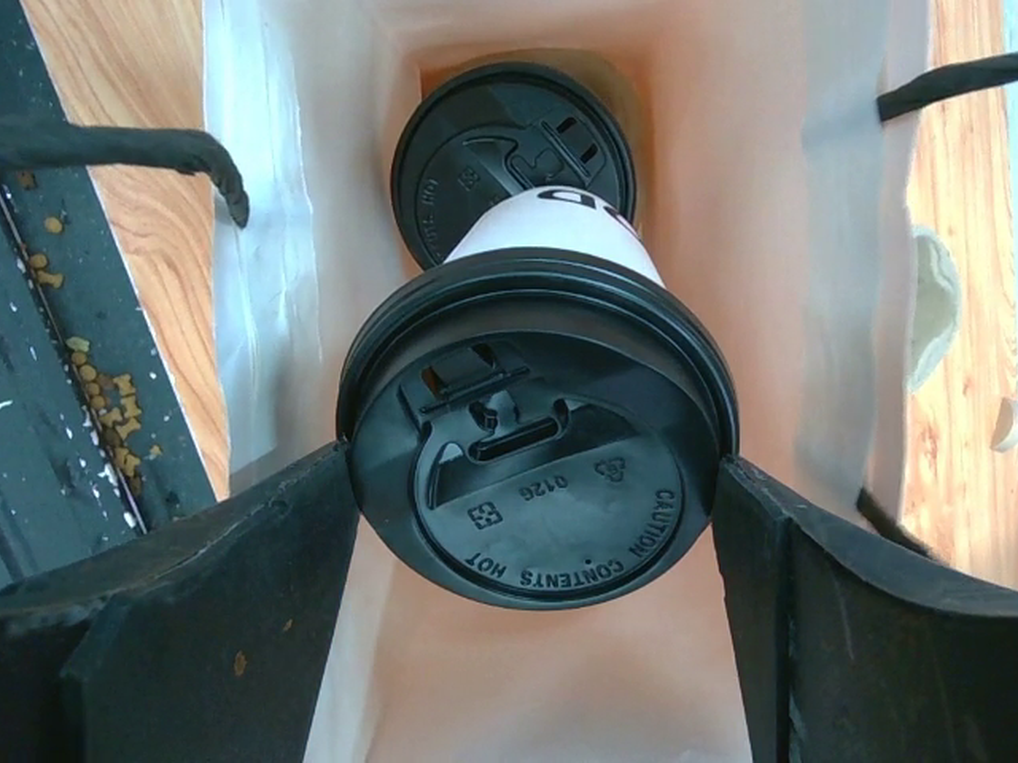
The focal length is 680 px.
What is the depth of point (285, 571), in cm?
10.8
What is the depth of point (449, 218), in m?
0.25
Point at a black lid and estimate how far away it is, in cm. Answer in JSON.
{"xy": [536, 401], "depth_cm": 13.1}
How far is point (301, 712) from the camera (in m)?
0.12
